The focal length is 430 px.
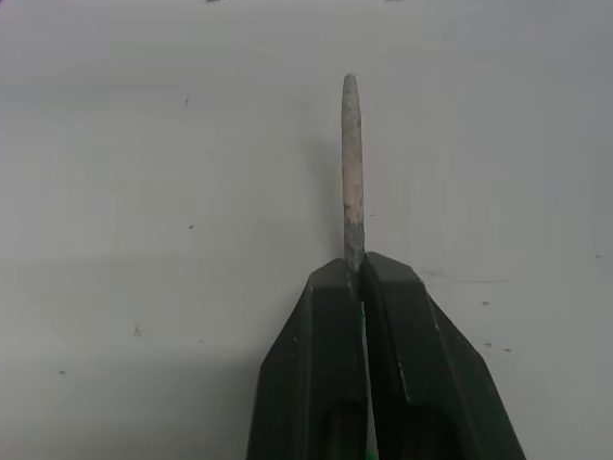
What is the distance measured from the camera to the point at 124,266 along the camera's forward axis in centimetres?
11.0

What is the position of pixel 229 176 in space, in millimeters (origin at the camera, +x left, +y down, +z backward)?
(22, -15, -122)

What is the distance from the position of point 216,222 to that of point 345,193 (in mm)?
35

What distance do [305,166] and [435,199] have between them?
38 mm

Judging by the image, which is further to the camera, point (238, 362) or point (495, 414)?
point (238, 362)

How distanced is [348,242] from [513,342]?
0.048 m

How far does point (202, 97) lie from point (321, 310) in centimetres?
9.0

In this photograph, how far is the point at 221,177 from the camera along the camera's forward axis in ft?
0.400

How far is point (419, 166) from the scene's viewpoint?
0.411ft

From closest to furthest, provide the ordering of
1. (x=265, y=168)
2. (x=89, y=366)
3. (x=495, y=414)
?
(x=495, y=414) → (x=89, y=366) → (x=265, y=168)

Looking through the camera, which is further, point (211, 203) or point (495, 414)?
point (211, 203)

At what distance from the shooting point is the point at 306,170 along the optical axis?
4.81 inches

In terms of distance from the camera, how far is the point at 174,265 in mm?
110

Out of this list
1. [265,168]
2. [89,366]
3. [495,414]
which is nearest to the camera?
[495,414]

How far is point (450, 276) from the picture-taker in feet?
0.364

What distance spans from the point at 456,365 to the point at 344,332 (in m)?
0.018

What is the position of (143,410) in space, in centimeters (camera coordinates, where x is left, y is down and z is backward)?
(3.6, 4.0, -9.6)

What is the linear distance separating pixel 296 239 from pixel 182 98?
6.0 centimetres

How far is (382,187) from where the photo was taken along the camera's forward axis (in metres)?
0.122

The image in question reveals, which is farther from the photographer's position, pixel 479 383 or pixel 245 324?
pixel 245 324

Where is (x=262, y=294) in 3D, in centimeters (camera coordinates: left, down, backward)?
(1.1, 1.6, -10.7)

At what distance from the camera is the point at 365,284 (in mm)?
86

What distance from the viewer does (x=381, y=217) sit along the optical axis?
0.386 feet
